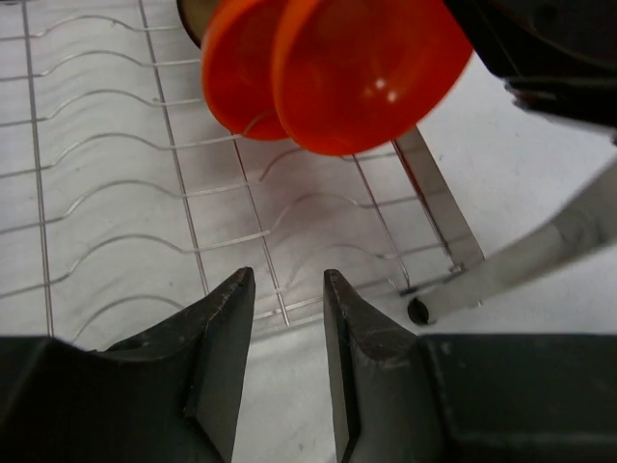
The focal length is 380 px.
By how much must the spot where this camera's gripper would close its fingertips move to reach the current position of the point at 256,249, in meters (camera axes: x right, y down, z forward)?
(-0.028, -0.006, 0.135)

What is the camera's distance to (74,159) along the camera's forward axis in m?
0.289

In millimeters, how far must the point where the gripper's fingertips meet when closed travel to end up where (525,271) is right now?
114

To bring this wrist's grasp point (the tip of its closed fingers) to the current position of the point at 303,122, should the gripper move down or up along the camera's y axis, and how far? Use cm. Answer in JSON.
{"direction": "up", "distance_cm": 7.9}

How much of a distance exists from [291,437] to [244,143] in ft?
0.740

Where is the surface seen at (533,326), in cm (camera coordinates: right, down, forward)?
(18.4, 7.2, 29.7)

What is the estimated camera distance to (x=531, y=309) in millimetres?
303

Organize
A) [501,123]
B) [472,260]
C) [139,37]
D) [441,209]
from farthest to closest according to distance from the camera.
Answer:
[501,123] → [139,37] → [441,209] → [472,260]

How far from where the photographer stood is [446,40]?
19.5 cm

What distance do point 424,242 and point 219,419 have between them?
25.2 centimetres

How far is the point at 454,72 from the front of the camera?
8.01 inches

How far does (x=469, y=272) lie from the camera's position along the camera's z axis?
0.710ft

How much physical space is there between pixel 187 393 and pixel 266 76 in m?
0.240

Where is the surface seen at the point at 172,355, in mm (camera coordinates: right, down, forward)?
(-23, 21, 66)

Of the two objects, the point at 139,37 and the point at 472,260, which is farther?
the point at 139,37

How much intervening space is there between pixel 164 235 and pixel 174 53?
0.597 feet

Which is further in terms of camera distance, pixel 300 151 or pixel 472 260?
pixel 300 151

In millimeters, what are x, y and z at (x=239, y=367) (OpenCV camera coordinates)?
(-20, 43, 123)

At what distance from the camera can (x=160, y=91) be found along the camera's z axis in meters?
0.327

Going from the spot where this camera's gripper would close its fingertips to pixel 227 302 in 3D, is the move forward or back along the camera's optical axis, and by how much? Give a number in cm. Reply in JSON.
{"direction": "back", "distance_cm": 4.4}

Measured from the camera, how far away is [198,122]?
32.1 centimetres

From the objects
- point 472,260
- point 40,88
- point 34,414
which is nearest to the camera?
point 34,414

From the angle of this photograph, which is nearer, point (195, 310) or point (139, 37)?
point (195, 310)

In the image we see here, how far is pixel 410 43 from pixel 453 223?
11.0 cm

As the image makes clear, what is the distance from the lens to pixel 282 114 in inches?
7.17

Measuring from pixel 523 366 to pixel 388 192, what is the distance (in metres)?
0.302

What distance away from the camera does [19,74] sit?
1.018ft
